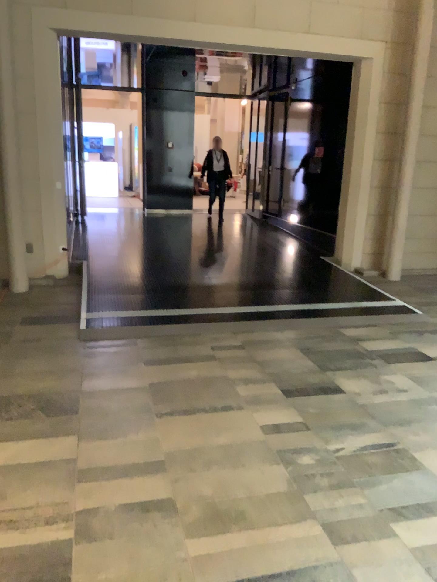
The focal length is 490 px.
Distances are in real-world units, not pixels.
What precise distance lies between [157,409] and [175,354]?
0.93 m

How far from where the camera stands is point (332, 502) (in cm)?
231

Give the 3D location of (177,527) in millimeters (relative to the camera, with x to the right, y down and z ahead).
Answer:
(-182, 1038, 2119)

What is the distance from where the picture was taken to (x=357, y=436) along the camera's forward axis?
2.88m

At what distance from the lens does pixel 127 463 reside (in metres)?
2.55

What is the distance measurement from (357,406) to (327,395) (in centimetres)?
23

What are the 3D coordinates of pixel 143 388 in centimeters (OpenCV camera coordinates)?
(-53, 69, 339)

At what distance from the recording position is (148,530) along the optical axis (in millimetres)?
2102

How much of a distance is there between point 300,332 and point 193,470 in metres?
2.40

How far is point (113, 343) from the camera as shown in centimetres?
422

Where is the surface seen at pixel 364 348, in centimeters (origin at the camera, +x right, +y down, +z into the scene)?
(128, 52, 430)

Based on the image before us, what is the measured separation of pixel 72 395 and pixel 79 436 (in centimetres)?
53

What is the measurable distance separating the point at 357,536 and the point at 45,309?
3.84m

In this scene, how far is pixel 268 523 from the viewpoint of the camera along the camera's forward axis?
2.16 m

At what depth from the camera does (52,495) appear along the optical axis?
229cm

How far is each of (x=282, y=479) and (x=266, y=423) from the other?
552 mm

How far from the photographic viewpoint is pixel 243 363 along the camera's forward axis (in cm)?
389

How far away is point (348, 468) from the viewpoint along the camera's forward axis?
257 centimetres
